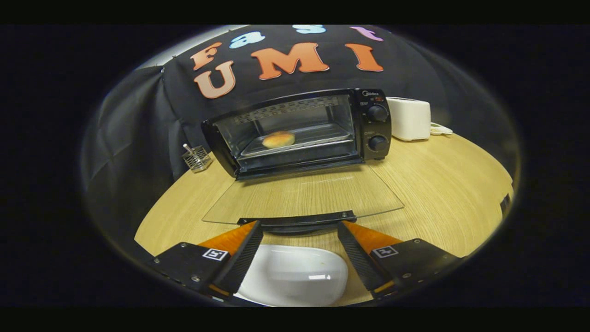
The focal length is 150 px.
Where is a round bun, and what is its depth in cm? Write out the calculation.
Position in the image: (278, 139)
Endpoints: (261, 143), (294, 136)
Apparent size = sqrt((294 - 261)^2 + (143 - 136)^2) = 34 px
Actual size: about 7.9 cm
Distance from the camera = focal length * actual size / apparent size = 150 * 7.9 / 34 = 34.9 cm
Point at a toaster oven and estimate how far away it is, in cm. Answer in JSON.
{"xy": [299, 132], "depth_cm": 39.8}
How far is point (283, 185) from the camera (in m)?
0.319
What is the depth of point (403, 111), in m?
0.310
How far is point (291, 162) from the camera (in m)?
0.324
